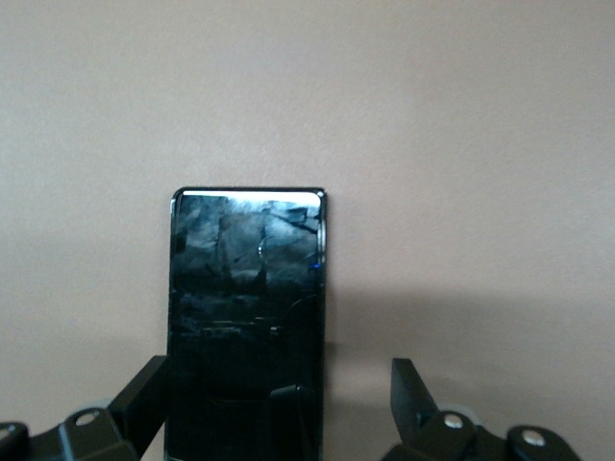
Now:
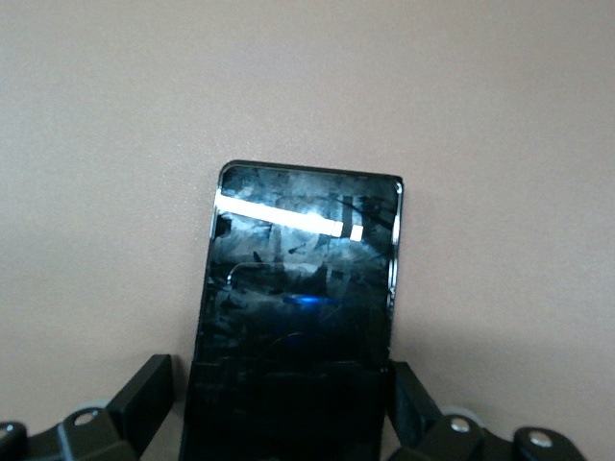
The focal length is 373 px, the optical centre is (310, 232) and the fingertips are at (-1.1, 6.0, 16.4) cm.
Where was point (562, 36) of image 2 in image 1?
[464, 40]
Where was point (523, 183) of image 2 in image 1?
[432, 182]
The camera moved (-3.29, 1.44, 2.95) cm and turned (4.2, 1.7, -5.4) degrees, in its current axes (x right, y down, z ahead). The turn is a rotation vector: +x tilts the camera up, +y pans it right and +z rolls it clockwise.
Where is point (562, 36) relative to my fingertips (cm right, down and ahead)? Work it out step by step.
In image 1: (464, 40)
Lens distortion: small
Without the rotation = (464, 40) rotated by (-4.2, -1.7, 5.4) degrees = (462, 89)
Disparity in x = 462 − 562 = -100 px
Pixels from centre = 462 − 310 = 152 px
Depth = (focal length × move right − pixels from centre × move ahead) / disparity = (373 × (-3.29) − 152 × 2.95) / (-100) = (-1227.17 − 448.4) / (-100) = -1675.57 / (-100) = 16.8 cm
Right of the camera ≈ 11.5 cm
Down from the camera ≈ -8.9 cm
Offset = (right, down, depth) − fingertips = (11.5, -8.9, 16.8) − (-1.1, 6.0, 16.4) = (12.6, -14.9, 0.4) cm
Between the fingers? no
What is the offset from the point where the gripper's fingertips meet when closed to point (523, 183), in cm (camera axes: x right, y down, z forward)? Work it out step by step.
In image 1: (432, 182)
Lens distortion: small
Without the rotation = (432, 182) rotated by (-4.2, -1.7, 5.4) degrees = (422, 221)
Disparity in x = 422 − 523 = -101 px
Pixels from centre = 422 − 310 = 112 px
Depth = (focal length × move right − pixels from centre × move ahead) / disparity = (373 × (-3.29) − 112 × 2.95) / (-101) = (-1227.17 − 330.4) / (-101) = -1557.57 / (-101) = 15.4 cm
Right of the camera = (x − centre x) × depth / focal length = (523 − 310) × 15.4 / 373 = 8.8 cm
Down from the camera = (y − centre y) × depth / focal length = (183 − 232) × 15.4 / 373 = -2.0 cm
Offset = (right, down, depth) − fingertips = (8.8, -2.0, 15.4) − (-1.1, 6.0, 16.4) = (9.9, -8.0, -1.0) cm
Between the fingers? no
